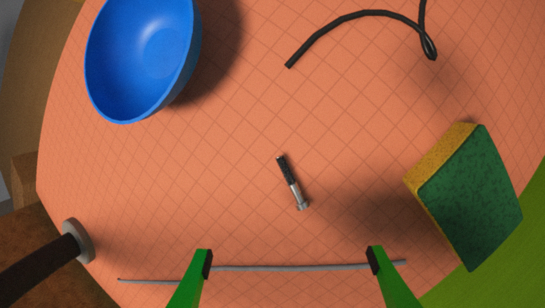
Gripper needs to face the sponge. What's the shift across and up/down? Right 132mm, then up 21mm.
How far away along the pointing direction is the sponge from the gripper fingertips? 18mm.
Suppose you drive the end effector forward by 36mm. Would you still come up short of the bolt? Yes.
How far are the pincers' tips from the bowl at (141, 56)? 230mm.
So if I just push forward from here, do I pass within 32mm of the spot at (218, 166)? No.
